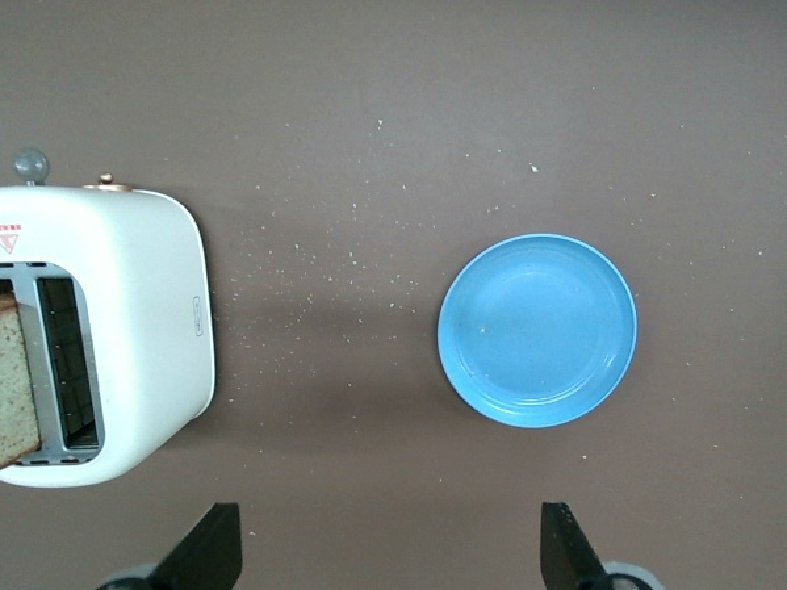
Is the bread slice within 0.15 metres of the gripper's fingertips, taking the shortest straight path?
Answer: No
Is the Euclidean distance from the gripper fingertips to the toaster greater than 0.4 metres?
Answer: No
